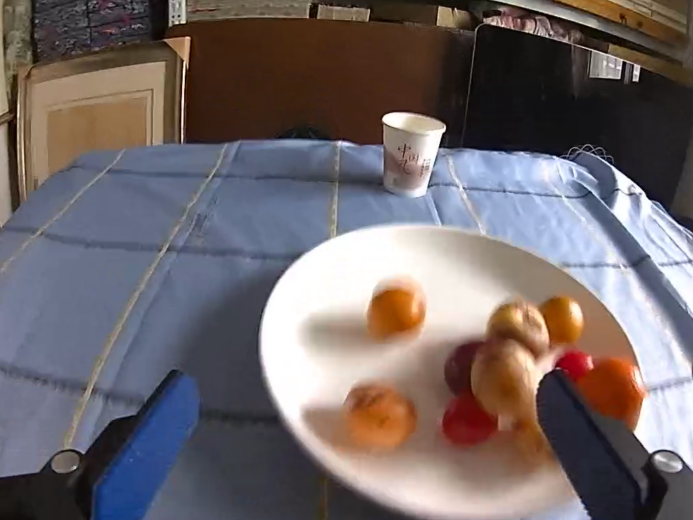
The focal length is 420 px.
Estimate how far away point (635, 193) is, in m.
0.546
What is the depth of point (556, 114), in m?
1.190
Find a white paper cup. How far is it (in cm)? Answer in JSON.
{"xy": [411, 135], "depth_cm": 43.8}
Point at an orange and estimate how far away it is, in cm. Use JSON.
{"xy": [614, 392], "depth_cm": 19.4}
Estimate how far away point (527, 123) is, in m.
1.202
